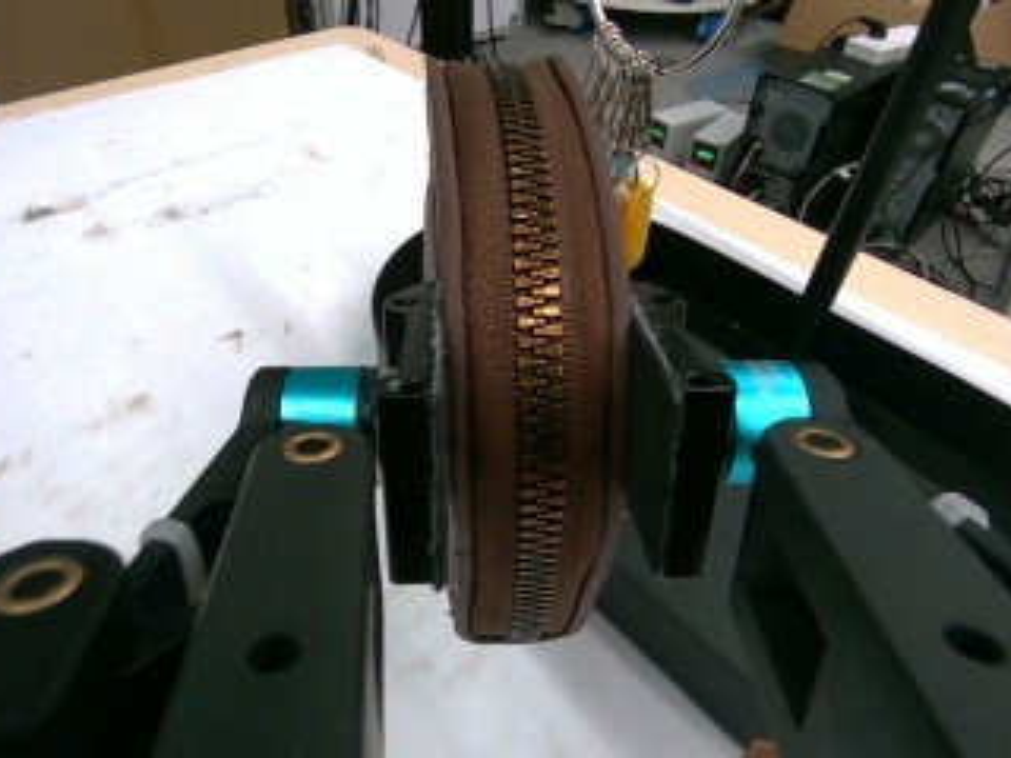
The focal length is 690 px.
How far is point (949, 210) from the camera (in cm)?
158.3
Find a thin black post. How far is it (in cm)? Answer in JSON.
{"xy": [939, 39], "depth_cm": 19.2}
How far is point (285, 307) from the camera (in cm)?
31.9
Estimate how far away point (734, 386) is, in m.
0.079
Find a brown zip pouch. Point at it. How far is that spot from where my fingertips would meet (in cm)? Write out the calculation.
Where the fingertips would meet: pixel (527, 418), depth ≈ 11.2 cm
Brown zip pouch: pixel (526, 263), depth ≈ 9.1 cm
Ahead = object depth - fingertip depth = 9.1 - 11.2 = -2.1 cm
Right of the fingertips ≈ -0.2 cm
Down from the fingertips ≈ -2.2 cm
Distance = sqrt(ahead^2 + right^2 + down^2) = sqrt((-2.1)^2 + (-0.2)^2 + (-2.2)^2) = 3.0 cm
